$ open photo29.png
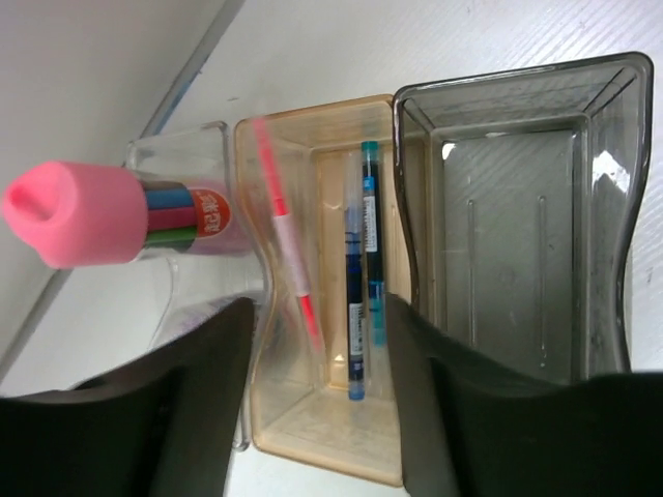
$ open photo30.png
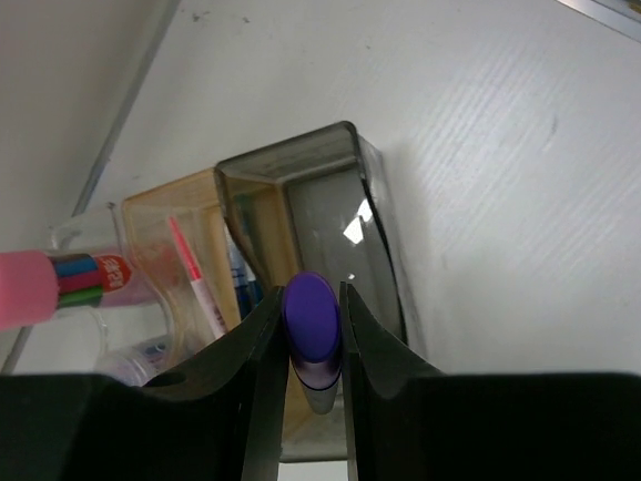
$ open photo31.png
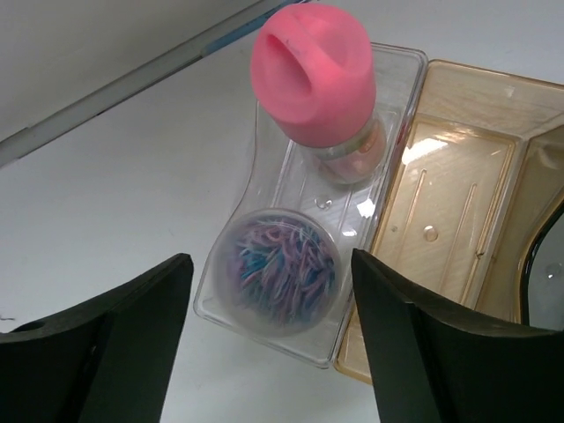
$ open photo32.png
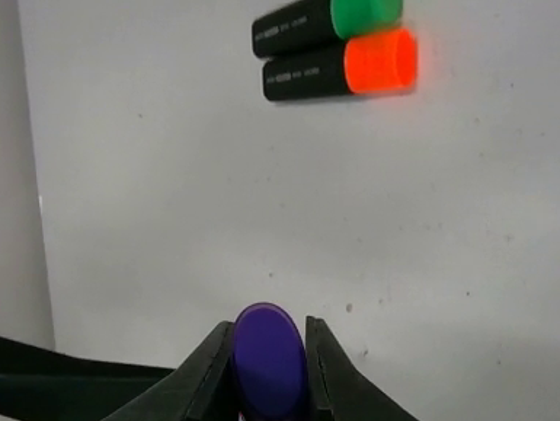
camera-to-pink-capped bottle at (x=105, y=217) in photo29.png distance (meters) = 0.153
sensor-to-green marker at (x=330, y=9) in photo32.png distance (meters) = 0.289
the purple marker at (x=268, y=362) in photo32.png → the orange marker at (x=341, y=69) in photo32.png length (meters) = 0.202
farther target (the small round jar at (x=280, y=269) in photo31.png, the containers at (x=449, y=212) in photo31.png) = containers
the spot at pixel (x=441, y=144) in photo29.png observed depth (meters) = 0.210
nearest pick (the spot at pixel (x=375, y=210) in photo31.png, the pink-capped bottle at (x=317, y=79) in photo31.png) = pink-capped bottle at (x=317, y=79) in photo31.png
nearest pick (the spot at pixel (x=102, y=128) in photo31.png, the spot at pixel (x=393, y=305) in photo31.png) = spot at pixel (x=393, y=305) in photo31.png
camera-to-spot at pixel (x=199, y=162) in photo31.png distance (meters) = 0.260
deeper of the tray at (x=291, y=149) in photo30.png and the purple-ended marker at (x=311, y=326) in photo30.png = tray
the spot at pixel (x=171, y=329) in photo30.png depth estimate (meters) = 0.288
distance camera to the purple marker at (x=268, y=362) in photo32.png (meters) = 0.115
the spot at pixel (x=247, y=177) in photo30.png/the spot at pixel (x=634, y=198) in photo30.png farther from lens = spot at pixel (x=247, y=177) in photo30.png
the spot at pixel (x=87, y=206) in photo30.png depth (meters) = 0.389
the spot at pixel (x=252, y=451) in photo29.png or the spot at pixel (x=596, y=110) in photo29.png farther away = spot at pixel (x=252, y=451) in photo29.png
